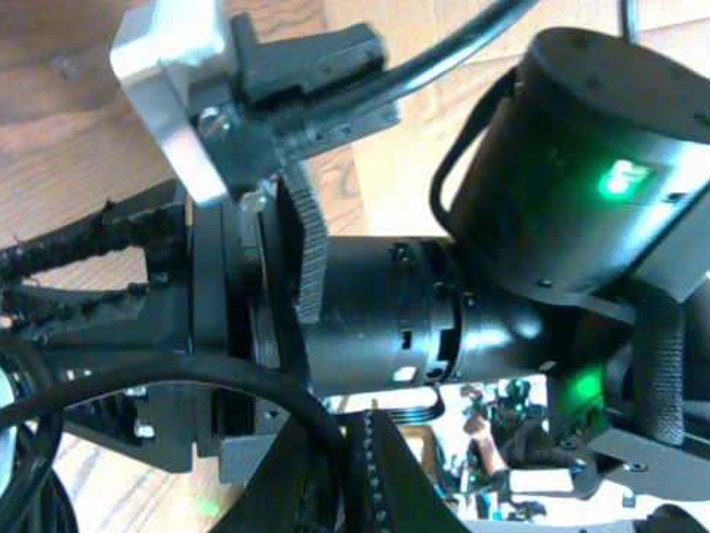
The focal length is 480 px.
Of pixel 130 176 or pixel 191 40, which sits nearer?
pixel 191 40

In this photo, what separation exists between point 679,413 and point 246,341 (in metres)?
0.128

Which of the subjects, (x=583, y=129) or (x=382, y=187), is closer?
(x=583, y=129)

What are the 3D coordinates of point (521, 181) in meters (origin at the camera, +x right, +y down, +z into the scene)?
(0.042, -0.022, 0.123)

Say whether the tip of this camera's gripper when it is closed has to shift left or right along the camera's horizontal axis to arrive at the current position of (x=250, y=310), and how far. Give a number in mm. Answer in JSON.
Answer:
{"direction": "left", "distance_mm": 25}

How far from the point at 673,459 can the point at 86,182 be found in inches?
13.93

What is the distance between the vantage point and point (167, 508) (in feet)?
1.263

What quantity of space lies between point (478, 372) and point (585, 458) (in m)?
0.048

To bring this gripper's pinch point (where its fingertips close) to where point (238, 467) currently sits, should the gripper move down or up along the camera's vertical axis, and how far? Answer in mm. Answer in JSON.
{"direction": "down", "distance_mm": 24}

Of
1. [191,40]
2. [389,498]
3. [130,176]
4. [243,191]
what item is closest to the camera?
[389,498]

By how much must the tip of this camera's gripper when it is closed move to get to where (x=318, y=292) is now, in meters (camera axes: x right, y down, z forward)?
(-0.006, -0.027, 0.036)

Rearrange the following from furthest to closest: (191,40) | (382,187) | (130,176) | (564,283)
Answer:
1. (382,187)
2. (130,176)
3. (564,283)
4. (191,40)

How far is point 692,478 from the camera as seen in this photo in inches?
6.18

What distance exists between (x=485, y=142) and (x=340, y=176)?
0.676 m

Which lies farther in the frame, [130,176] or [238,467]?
[130,176]

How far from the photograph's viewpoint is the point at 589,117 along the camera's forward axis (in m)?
0.106

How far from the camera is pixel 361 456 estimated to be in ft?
0.250

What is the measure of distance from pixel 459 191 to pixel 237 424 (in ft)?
0.310

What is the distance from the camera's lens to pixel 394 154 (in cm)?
84.7

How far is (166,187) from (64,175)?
0.655 feet

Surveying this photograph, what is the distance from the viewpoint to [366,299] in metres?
0.145

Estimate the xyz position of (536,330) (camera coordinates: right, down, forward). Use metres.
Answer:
(0.060, 0.021, 0.162)

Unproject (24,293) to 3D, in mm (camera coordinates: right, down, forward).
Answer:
(-106, 9, 151)

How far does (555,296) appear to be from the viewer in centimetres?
13.9

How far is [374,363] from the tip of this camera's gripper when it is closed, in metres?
0.053

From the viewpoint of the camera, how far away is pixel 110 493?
1.089 ft

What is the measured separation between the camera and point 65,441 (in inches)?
11.86
